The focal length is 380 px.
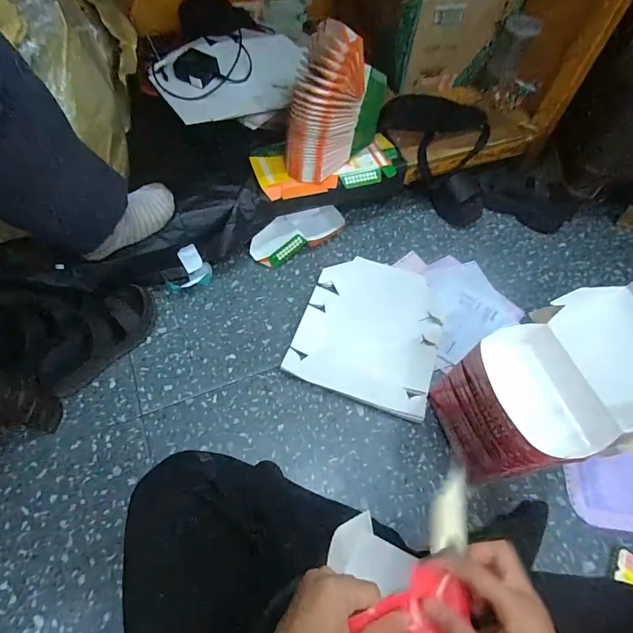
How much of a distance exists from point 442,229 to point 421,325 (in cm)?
33.6

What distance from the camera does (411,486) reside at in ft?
2.22

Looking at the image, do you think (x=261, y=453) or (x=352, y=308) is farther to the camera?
(x=352, y=308)

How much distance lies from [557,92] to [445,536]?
1.17m

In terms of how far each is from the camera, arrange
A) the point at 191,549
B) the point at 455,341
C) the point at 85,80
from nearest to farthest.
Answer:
1. the point at 191,549
2. the point at 85,80
3. the point at 455,341

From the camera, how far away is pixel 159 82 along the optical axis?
33.61 inches

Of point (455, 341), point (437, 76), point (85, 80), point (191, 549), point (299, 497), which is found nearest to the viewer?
point (191, 549)

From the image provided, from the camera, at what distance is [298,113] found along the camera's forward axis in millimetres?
788

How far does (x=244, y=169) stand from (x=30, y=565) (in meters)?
0.81

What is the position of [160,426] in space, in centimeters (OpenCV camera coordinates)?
(-28.8, 20.3, 70.9)

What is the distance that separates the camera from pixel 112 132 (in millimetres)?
702

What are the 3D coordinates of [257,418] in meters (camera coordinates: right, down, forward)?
(-0.112, 0.194, 0.731)

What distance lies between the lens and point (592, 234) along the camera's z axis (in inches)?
41.83

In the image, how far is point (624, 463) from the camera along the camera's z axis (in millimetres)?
715

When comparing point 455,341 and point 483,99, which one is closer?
point 455,341

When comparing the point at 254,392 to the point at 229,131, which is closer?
the point at 254,392

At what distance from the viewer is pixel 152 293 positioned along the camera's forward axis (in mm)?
829

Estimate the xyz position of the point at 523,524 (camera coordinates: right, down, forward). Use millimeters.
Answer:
(325, 325, 602)

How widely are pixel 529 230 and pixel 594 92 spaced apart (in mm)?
440

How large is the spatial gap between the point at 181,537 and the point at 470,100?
129.3 cm

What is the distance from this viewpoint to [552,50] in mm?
1006

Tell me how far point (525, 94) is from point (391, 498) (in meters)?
1.12

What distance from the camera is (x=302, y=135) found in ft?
2.65
